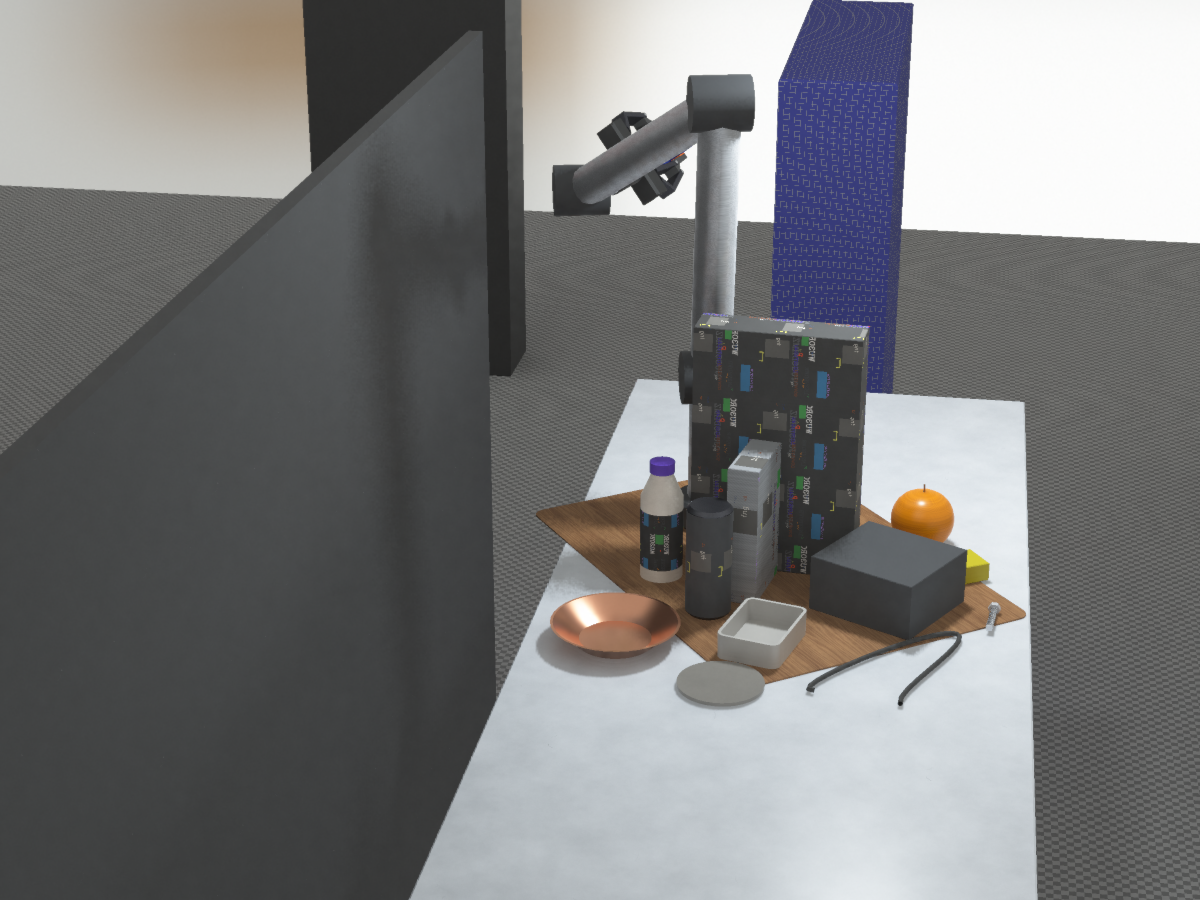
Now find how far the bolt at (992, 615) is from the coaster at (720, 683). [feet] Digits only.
1.1
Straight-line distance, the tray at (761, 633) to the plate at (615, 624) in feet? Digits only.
0.5
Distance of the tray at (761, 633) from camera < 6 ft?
No.
